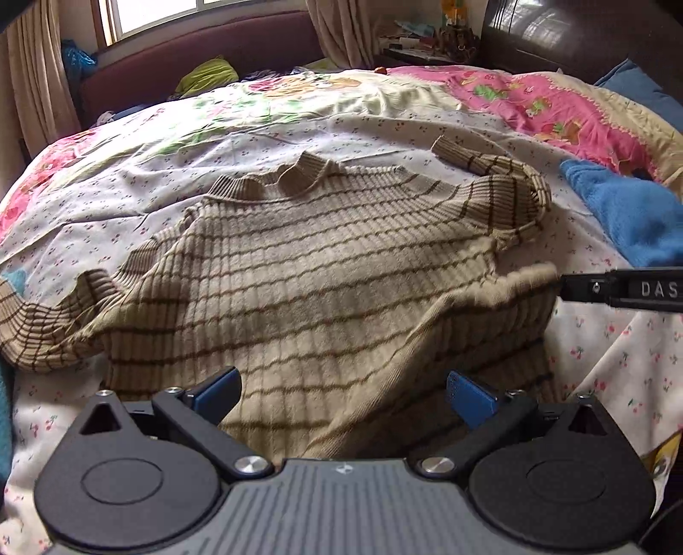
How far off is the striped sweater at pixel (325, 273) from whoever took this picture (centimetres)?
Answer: Approximately 26.7 centimetres.
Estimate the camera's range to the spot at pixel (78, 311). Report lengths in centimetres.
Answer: Approximately 22.8 centimetres.
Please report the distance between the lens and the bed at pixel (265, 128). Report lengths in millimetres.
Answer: Approximately 503 millimetres.
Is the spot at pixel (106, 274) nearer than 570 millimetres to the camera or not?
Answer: Yes.
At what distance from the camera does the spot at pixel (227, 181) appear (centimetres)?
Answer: Approximately 35.5 centimetres.
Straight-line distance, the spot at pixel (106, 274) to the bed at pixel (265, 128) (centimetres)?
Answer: Approximately 39.2 centimetres.
